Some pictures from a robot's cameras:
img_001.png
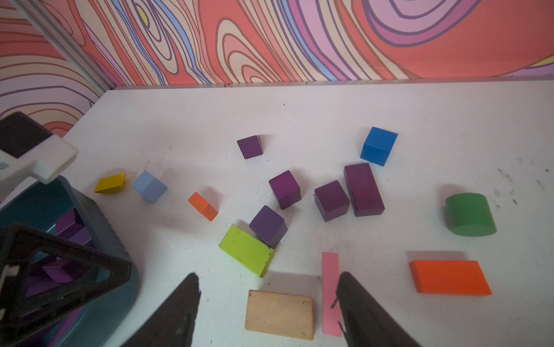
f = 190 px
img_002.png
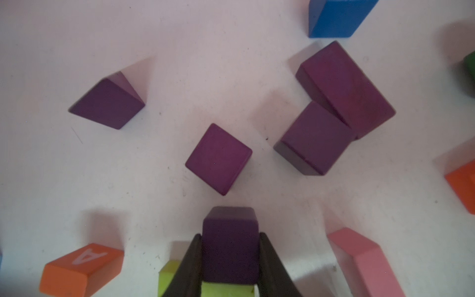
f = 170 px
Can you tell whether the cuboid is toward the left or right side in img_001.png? Right
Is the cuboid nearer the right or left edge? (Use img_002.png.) Right
